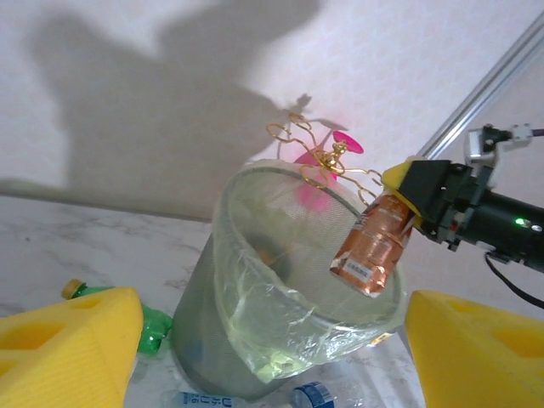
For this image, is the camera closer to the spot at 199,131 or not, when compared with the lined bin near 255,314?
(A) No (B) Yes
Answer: A
